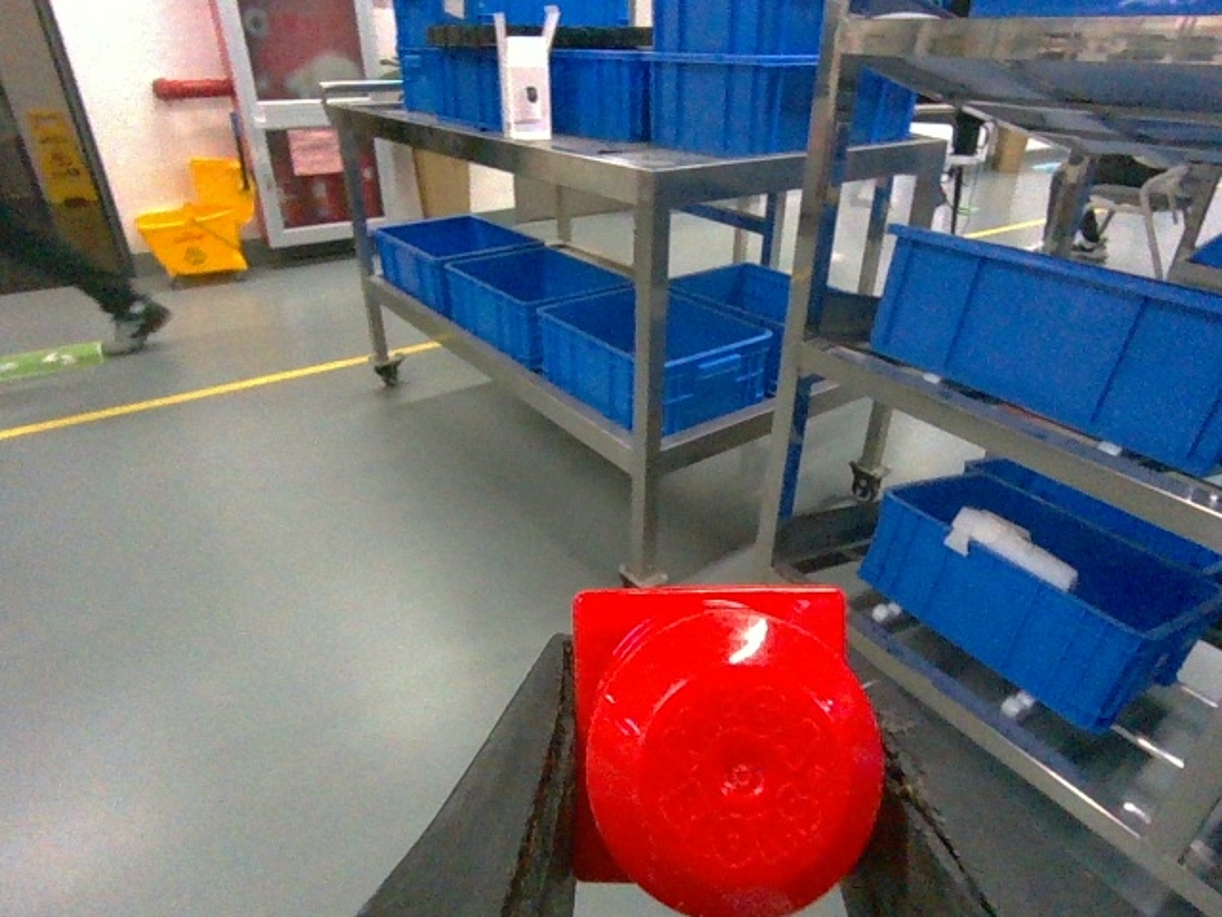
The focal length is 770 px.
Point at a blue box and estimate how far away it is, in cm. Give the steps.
Pixel: (1104, 352)
Edges: (1041, 413), (1075, 264)
Size in pixels = √((1075 − 1041)² + (413 − 264)²) = 153 px
True size ≈ 17.3 cm
Distance = focal length × true size / size in pixels = 770 × 17.3 / 153 = 87.1 cm
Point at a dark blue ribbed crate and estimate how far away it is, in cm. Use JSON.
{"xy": [1089, 648], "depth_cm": 101.7}
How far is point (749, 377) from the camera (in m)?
1.570
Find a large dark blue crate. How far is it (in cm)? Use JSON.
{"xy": [413, 262], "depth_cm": 215.9}
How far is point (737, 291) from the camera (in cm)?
204.0
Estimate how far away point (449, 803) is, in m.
0.066
